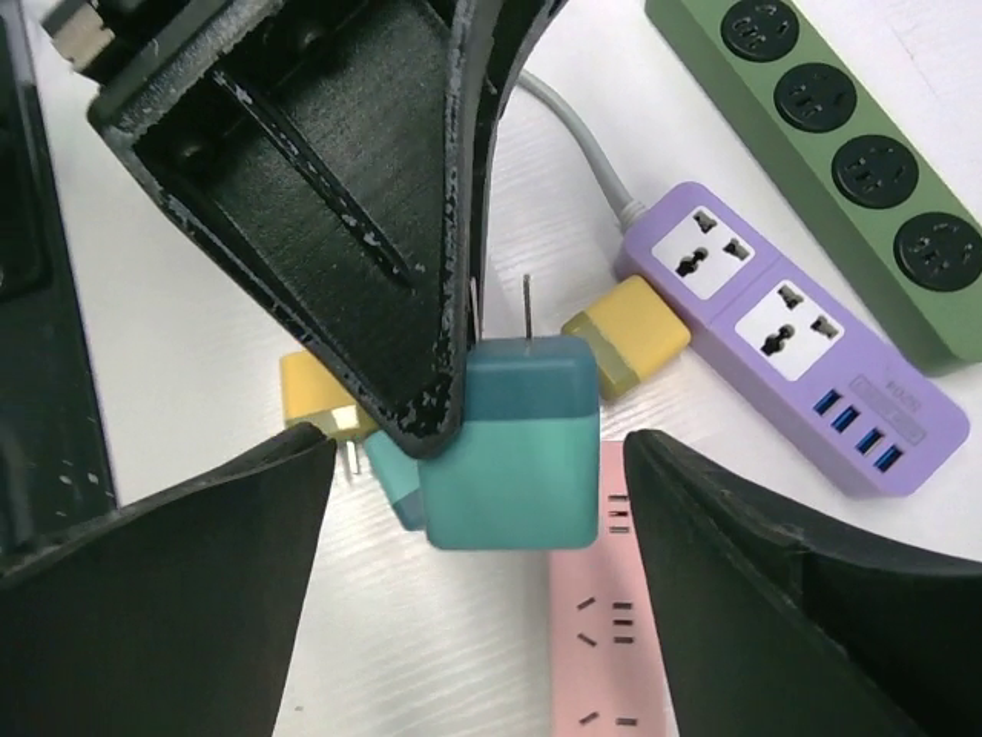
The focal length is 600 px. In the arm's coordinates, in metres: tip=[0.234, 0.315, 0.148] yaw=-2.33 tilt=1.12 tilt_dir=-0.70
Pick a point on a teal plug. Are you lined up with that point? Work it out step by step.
Teal plug: pixel (513, 484)
Spot straight below the gripper: (477, 439)
Offset right in the image: about 0.010 m
Offset up in the image: about -0.012 m
Image right, in the arm's axes = (cos(yaw), sin(yaw)) = (cos(-2.33), sin(-2.33)) = (-0.688, -0.725)
Image up, in the arm's axes = (-sin(yaw), cos(yaw)) = (0.725, -0.688)
Move = offset right * image right + offset up * image up = 0.010 * (-0.688, -0.725) + (-0.012) * (0.725, -0.688) = (-0.016, 0.001) m
Target = tip + move = (0.234, 0.315) + (-0.016, 0.001) = (0.218, 0.316) m
Length of the move = sqrt((-0.016)^2 + 0.001^2) = 0.016 m
Lined up (within 0.02 m)? 0.016 < 0.02, so yes
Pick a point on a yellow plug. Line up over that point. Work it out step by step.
Yellow plug: pixel (632, 330)
Spot straight below the gripper: (477, 439)
Offset right in the image: about 0.055 m
Offset up in the image: about 0.062 m
Image right, in the arm's axes = (cos(yaw), sin(yaw)) = (cos(-2.33), sin(-2.33)) = (-0.688, -0.725)
Image up, in the arm's axes = (-sin(yaw), cos(yaw)) = (0.725, -0.688)
Move = offset right * image right + offset up * image up = 0.055 * (-0.688, -0.725) + 0.062 * (0.725, -0.688) = (0.007, -0.083) m
Target = tip + move = (0.234, 0.315) + (0.007, -0.083) = (0.241, 0.232) m
Length of the move = sqrt(0.007^2 + (-0.083)^2) = 0.083 m
Lined up before the move (within 0.02 m)? 0.083 >= 0.02, so no
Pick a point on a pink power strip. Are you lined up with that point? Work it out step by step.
Pink power strip: pixel (608, 674)
Spot straight below the gripper: (477, 439)
Offset right in the image: about 0.039 m
Offset up in the image: about -0.079 m
Image right, in the arm's axes = (cos(yaw), sin(yaw)) = (cos(-2.33), sin(-2.33)) = (-0.688, -0.725)
Image up, in the arm's axes = (-sin(yaw), cos(yaw)) = (0.725, -0.688)
Move = offset right * image right + offset up * image up = 0.039 * (-0.688, -0.725) + (-0.079) * (0.725, -0.688) = (-0.084, 0.026) m
Target = tip + move = (0.234, 0.315) + (-0.084, 0.026) = (0.150, 0.341) m
Length of the move = sqrt((-0.084)^2 + 0.026^2) = 0.088 m
Lined up (within 0.02 m)? 0.088 >= 0.02, so no
